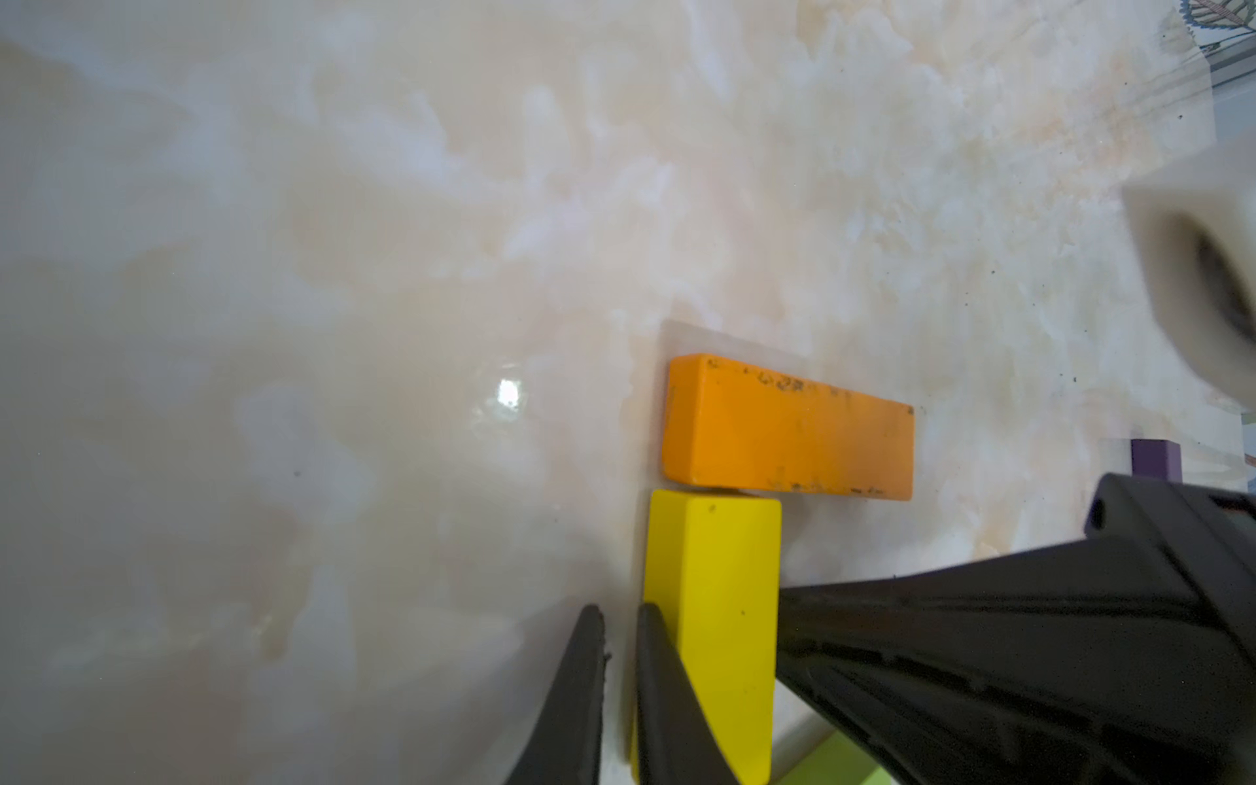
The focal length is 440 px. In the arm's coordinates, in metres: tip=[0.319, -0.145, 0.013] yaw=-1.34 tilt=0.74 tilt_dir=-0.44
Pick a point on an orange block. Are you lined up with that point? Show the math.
Orange block: pixel (761, 429)
Spot straight below the gripper: (612, 622)
Offset right in the image ≈ 0.033 m
Offset up in the image ≈ 0.040 m
Image right, in the arm's axes = (cos(yaw), sin(yaw)) = (cos(-1.34), sin(-1.34)) = (0.229, -0.973)
Image up, in the arm's axes = (-sin(yaw), cos(yaw)) = (0.973, 0.229)
Move = offset right · image right + offset up · image up = 0.033 · (0.229, -0.973) + 0.040 · (0.973, 0.229) = (0.046, -0.023) m
Goal = tip + move = (0.319, -0.145) + (0.046, -0.023) = (0.365, -0.168) m
Distance to move = √(0.046² + (-0.023)²) = 0.051 m
Lined up (within 0.02 m)? 0.051 ≥ 0.02, so no
